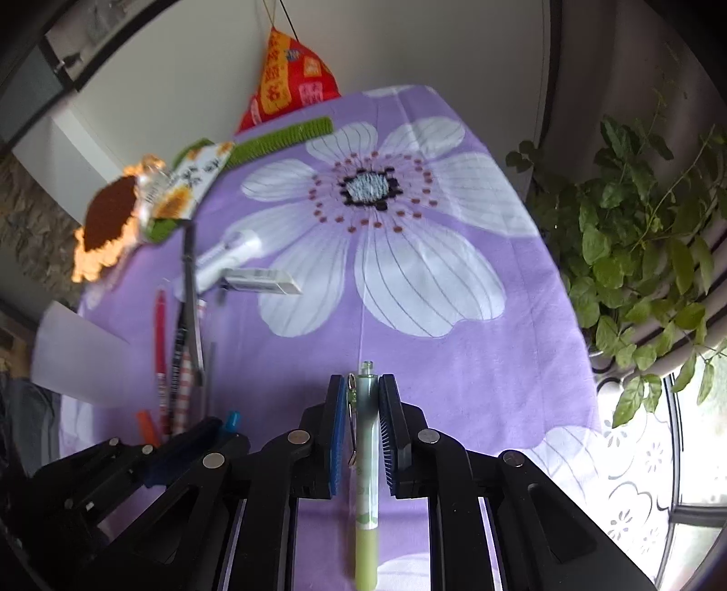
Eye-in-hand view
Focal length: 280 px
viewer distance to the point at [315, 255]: 18.8 cm
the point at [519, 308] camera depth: 14.0 cm
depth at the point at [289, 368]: 15.8 cm
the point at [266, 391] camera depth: 15.4 cm
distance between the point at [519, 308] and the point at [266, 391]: 15.4 cm
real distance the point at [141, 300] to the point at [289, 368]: 20.1 cm
